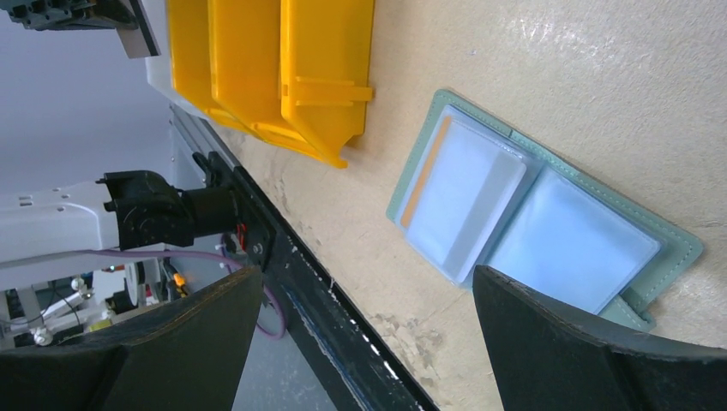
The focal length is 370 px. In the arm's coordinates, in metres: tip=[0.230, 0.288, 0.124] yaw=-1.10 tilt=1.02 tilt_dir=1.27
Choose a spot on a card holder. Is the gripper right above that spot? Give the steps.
Card holder: pixel (495, 205)
Spot straight below the gripper: (504, 235)
Offset right in the image ≈ -0.005 m
Offset up in the image ≈ 0.017 m
Image right, in the arm's axes = (cos(yaw), sin(yaw)) = (cos(-1.10), sin(-1.10)) = (0.454, -0.891)
Image up, in the arm's axes = (-sin(yaw), cos(yaw)) = (0.891, 0.454)
Move = offset right × image right + offset up × image up = -0.005 × (0.454, -0.891) + 0.017 × (0.891, 0.454) = (0.013, 0.012) m
Target = tip + move = (0.230, 0.288) + (0.013, 0.012) = (0.243, 0.300) m
Distance to move = √(0.013² + 0.012²) = 0.018 m
Lined up (within 0.02 m)? 0.018 < 0.02, so yes
